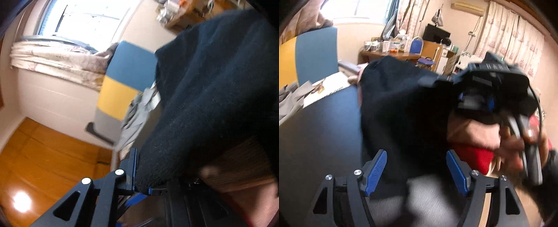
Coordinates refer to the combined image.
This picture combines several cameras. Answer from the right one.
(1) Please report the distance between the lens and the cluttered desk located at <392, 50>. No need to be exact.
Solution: Approximately 98 centimetres.
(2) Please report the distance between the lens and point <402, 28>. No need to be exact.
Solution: Approximately 101 centimetres.
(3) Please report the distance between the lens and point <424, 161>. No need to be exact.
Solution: Approximately 21 centimetres.
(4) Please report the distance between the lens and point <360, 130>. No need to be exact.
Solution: Approximately 23 centimetres.
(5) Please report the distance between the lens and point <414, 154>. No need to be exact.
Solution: Approximately 20 centimetres.
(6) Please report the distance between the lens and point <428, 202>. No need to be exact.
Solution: Approximately 15 centimetres.
